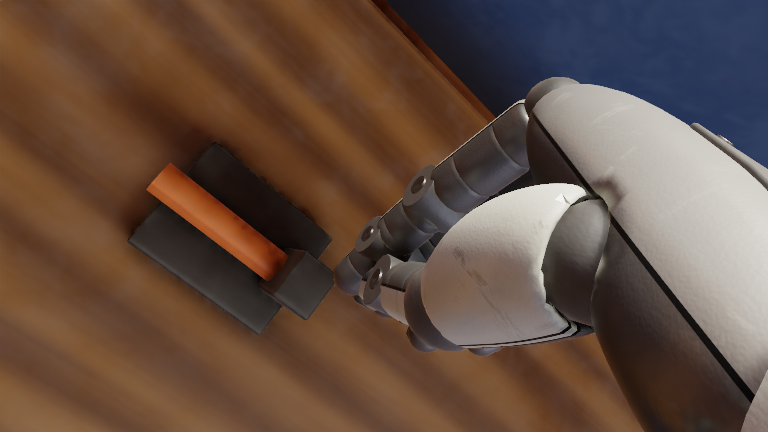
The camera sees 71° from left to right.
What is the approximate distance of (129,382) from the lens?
32.7 centimetres

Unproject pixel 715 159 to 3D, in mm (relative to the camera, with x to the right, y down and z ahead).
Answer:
(45, -8, 72)

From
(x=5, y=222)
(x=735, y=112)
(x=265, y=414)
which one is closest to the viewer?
(x=5, y=222)

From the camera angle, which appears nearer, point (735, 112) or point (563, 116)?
point (563, 116)

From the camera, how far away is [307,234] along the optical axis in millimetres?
358

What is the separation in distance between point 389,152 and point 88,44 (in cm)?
20.4

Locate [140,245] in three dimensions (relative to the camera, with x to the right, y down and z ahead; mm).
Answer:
(-144, 17, 317)

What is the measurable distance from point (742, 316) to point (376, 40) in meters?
0.37

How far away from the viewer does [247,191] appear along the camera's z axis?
0.34 meters

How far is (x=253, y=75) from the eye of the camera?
0.36 meters

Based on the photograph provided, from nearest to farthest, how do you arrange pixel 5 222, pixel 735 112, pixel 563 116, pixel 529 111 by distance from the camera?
pixel 563 116 → pixel 529 111 → pixel 5 222 → pixel 735 112

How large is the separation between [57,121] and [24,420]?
0.17 metres

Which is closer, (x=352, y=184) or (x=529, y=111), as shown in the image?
(x=529, y=111)

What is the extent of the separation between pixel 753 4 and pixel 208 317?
0.45 metres

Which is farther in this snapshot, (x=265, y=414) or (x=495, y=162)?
(x=265, y=414)

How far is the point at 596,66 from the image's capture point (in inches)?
21.23

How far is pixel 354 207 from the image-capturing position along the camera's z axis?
387mm

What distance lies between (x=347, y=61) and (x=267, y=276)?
16.5cm

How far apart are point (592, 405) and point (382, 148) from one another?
0.975 ft

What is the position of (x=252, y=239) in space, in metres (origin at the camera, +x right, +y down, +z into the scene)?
(-0.078, 0.014, 0.317)

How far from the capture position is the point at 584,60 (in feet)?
1.78

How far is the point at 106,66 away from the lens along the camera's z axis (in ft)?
1.06

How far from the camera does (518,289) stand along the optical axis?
0.08m
